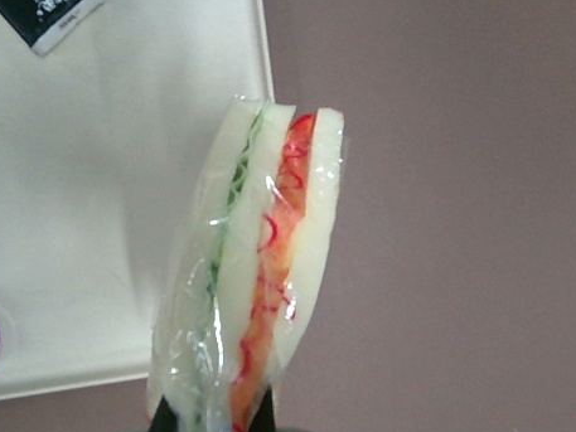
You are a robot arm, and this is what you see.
What is the true 3D distance from the surface at (x=366, y=79) to the sandwich seen at (x=252, y=287)? In cm, please.
23.4 centimetres

Check whether the distance from the camera to the brown tabletop seen at (x=474, y=187) exceeds 16 centimetres.
yes

How far away does the sandwich seen at (x=252, y=287) sit from the point where this was shot? In cm, please.
14.7 centimetres

what depth is the surface at (x=416, y=212) at
In cm, please.
35.8 centimetres

Estimate depth: the surface at (x=366, y=79). In cm, please.
34.1 centimetres

